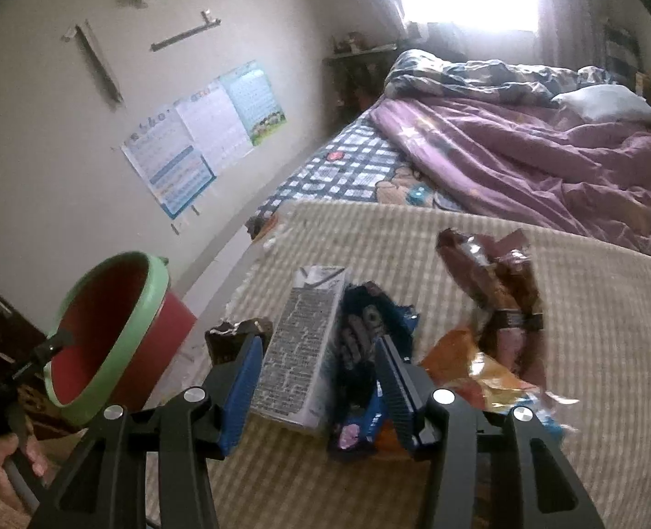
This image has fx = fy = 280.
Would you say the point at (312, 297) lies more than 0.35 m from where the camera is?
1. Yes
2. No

2.

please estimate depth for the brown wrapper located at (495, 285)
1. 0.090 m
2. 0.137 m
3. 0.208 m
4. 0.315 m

2.

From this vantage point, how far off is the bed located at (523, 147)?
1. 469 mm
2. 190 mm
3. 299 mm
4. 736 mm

4.

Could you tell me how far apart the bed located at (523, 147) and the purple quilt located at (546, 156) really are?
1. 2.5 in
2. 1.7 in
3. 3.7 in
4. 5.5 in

3.

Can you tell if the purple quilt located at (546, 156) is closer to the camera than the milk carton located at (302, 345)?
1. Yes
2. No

2.

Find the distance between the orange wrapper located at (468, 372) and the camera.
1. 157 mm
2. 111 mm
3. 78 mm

2.

